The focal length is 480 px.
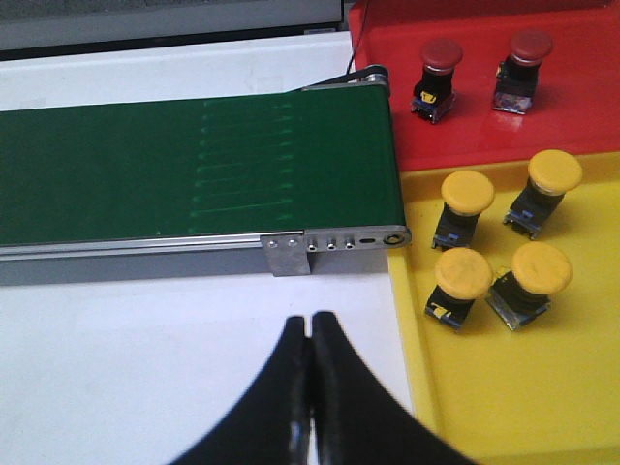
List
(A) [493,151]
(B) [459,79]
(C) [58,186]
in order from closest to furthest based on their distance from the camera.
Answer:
(C) [58,186], (A) [493,151], (B) [459,79]

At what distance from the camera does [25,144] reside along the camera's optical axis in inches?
17.09

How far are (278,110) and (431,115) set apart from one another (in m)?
0.159

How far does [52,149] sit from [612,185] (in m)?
0.502

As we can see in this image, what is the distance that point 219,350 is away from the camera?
1.281 ft

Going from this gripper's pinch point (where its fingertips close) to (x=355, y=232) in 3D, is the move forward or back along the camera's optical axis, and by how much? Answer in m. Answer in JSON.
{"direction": "forward", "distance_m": 0.238}

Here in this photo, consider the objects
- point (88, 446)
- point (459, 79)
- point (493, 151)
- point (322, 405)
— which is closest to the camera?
point (322, 405)

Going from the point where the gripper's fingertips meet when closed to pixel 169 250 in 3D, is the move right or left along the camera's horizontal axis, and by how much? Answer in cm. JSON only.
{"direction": "left", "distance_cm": 11.1}

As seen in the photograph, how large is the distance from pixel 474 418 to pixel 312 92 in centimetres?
29.6

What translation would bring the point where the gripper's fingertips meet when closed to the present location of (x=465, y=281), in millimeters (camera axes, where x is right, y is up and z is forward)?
(102, -8, 201)

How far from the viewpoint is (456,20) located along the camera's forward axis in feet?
1.870

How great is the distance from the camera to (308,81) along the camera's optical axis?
1.788 feet

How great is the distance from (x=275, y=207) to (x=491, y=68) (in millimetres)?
316

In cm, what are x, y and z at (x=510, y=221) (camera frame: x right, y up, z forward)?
(17.7, 0.0, 41.9)

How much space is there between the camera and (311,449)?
0.266m

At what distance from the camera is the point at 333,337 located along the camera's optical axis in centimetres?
9.8

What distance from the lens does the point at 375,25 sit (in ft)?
1.878

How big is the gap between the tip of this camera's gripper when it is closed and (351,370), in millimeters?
32

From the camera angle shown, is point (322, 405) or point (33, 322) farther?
point (33, 322)

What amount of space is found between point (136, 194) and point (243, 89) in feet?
0.703

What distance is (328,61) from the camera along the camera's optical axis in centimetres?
55.9

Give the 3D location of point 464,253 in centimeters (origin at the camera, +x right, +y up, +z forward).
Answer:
(10.8, -2.2, 32.9)

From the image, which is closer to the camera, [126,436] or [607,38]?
[126,436]

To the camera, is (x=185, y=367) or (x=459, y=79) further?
(x=459, y=79)

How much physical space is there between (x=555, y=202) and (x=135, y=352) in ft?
1.174

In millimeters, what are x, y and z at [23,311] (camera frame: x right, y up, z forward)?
(-251, -80, 426)

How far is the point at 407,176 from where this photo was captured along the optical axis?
427 mm
